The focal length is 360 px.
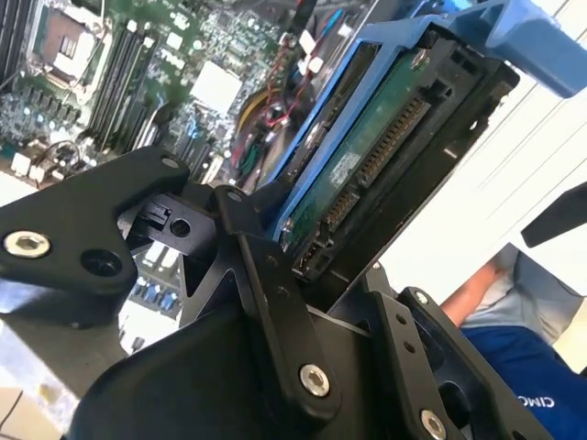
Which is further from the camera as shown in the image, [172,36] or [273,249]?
[172,36]

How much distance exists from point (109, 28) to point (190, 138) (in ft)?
0.45

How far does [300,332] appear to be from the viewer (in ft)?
0.23

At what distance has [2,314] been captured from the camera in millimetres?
58

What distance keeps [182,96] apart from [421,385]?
1.351ft

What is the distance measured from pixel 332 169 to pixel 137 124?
381 millimetres

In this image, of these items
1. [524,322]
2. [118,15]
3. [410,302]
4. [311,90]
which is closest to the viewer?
[410,302]

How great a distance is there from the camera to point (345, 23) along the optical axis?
0.995 ft

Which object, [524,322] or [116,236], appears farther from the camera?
[524,322]

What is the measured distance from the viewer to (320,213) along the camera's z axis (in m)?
0.11

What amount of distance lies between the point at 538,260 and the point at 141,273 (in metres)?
0.68

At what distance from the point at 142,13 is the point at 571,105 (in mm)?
494

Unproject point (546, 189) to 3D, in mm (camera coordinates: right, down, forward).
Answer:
(337, -45, 479)

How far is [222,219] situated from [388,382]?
0.06 metres

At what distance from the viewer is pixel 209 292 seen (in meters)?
0.09

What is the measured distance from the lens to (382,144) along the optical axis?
0.322ft

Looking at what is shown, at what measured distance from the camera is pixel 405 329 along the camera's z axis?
0.294 ft

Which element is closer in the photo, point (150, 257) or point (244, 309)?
point (244, 309)

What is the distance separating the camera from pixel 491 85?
8.7 centimetres

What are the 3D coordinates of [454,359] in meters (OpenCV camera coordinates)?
(0.043, 0.037, 0.098)

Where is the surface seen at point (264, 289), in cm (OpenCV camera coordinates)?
(-0.6, 1.4, 7.6)

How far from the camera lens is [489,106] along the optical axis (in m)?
0.09

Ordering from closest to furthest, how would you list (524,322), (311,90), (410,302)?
1. (410,302)
2. (311,90)
3. (524,322)
